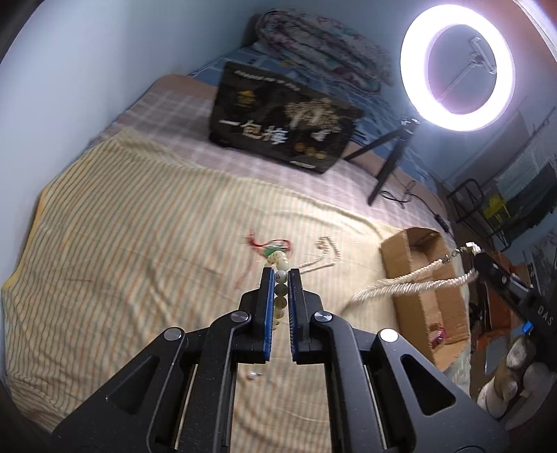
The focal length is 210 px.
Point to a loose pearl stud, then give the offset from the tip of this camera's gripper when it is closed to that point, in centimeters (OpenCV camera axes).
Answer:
[251,375], offset (-2.9, 13.3, 5.5)

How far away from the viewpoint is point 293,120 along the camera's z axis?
318mm

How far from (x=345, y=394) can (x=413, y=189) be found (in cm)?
67.5

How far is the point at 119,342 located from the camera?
0.148m

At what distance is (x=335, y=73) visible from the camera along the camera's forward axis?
2.856ft

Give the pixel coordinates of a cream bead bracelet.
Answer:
(280, 291)

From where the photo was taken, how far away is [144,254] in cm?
20.7

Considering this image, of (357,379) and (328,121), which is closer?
(357,379)

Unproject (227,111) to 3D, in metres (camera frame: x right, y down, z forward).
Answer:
(-0.080, -0.167, 0.296)

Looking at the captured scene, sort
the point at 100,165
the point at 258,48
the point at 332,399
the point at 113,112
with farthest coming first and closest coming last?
the point at 258,48 > the point at 113,112 > the point at 100,165 > the point at 332,399

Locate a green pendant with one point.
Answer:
[268,252]

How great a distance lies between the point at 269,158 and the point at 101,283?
32.6 cm

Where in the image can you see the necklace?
[413,288]

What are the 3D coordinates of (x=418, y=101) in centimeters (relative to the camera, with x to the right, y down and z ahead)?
(23.9, -20.3, 26.8)

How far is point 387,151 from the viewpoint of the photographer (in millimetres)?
672

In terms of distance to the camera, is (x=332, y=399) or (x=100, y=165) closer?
(x=332, y=399)

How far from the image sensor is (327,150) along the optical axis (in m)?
0.357

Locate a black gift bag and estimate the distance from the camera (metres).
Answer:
(278,118), 0.314 metres

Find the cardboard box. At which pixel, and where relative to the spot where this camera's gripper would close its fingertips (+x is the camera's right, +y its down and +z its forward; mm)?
(417,314), offset (209, 107, 120)

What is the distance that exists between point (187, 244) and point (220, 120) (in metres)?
0.199

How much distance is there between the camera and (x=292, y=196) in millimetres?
340

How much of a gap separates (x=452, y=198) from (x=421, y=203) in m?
1.824

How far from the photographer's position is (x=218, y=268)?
23.9 cm
